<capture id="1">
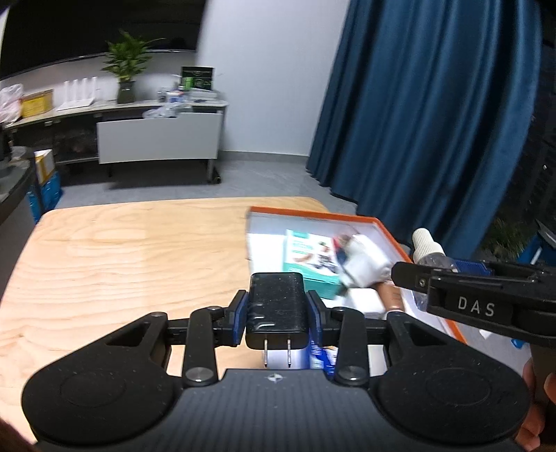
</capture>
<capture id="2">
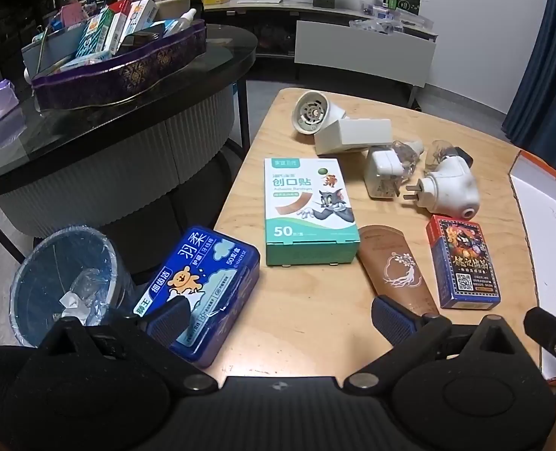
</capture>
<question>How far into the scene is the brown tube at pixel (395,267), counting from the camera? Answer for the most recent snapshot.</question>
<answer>Along the camera's viewing axis, the brown tube at pixel (395,267) is 199 millimeters out.</answer>
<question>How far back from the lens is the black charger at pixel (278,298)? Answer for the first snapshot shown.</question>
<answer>In camera coordinates, the black charger at pixel (278,298) has a depth of 145 millimeters.</answer>
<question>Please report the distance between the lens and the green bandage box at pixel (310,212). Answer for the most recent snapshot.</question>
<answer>Judging by eye, the green bandage box at pixel (310,212) is 220 millimeters from the camera.</answer>
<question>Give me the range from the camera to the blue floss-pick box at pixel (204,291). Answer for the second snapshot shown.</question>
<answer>The camera sees the blue floss-pick box at pixel (204,291) at a depth of 171 millimeters.</answer>
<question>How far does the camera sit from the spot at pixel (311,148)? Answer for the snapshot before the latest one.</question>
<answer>The spot at pixel (311,148) lies at roughly 1787 millimeters from the camera.</answer>
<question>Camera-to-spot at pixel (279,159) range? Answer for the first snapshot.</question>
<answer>The depth of the spot at pixel (279,159) is 1885 millimeters.</answer>
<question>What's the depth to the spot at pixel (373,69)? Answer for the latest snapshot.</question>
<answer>The spot at pixel (373,69) sits 1065 millimeters from the camera.</answer>
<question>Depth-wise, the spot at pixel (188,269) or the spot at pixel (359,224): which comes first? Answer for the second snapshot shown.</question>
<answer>In the depth comparison of the spot at pixel (188,269) and the spot at pixel (359,224), the closer one is the spot at pixel (188,269).</answer>
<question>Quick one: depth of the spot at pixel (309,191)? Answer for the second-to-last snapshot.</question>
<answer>The image puts the spot at pixel (309,191) at a depth of 1591 millimeters.</answer>
